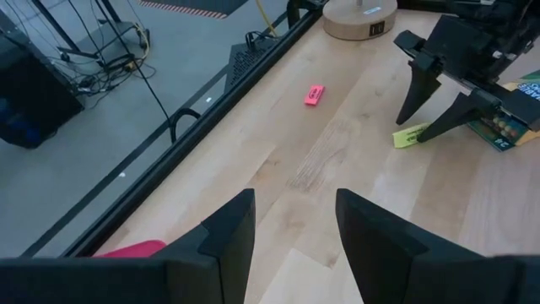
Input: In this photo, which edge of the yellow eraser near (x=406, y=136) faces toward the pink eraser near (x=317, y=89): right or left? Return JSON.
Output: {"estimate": "left"}
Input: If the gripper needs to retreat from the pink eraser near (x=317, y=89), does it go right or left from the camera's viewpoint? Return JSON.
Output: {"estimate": "left"}
